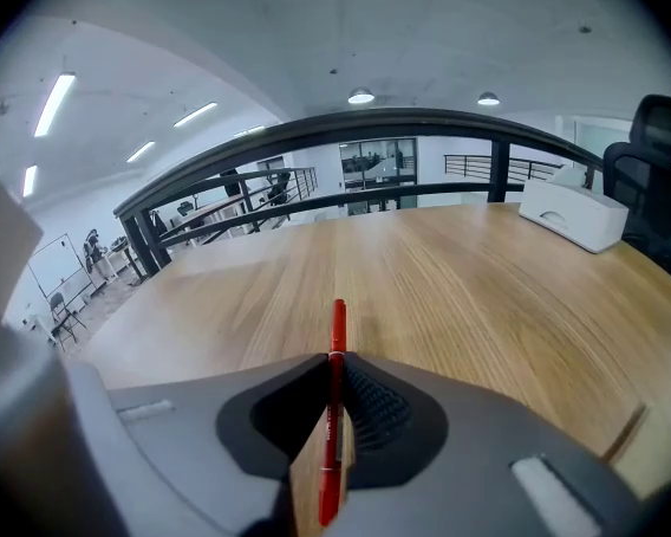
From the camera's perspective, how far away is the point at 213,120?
307.8 cm

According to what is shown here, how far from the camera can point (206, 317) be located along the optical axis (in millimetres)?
205

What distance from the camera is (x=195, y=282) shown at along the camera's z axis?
298mm

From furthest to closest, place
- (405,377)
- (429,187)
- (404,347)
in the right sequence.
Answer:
(429,187) → (404,347) → (405,377)

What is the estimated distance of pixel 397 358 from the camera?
0.127 meters

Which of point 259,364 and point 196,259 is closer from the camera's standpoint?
point 259,364

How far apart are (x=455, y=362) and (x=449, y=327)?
36 mm

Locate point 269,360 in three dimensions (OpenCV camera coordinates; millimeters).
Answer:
(-58, 82, 144)

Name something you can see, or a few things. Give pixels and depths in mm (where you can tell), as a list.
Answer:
- wooden desk (456, 278): 189 mm
- black chair (669, 138)
- red pen (338, 327)

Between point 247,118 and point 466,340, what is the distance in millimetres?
5454

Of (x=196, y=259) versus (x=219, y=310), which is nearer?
(x=219, y=310)

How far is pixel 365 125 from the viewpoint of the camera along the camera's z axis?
40.1 cm

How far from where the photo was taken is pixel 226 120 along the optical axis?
321.1 centimetres

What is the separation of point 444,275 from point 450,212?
282mm

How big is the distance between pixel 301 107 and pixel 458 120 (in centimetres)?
547.0

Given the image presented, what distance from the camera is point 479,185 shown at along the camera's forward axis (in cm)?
50.0

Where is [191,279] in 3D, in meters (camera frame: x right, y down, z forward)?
(-0.293, 0.023, 0.309)

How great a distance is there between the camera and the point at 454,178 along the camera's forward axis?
5736 millimetres
